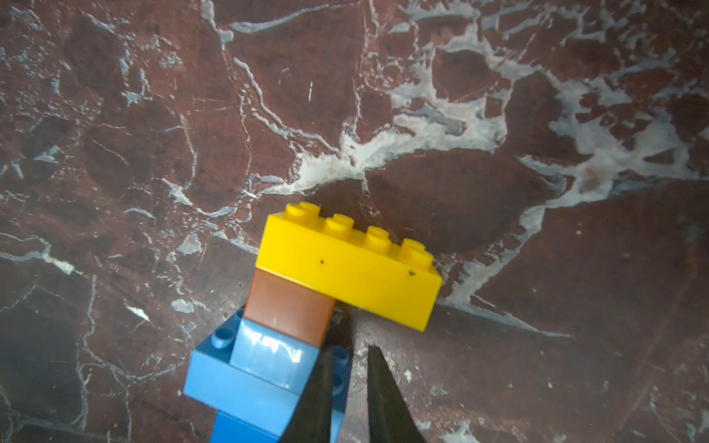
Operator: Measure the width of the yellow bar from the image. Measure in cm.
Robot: I'd put it at 2.5 centimetres.
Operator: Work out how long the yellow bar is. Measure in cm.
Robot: I make the yellow bar about 6.5 centimetres.
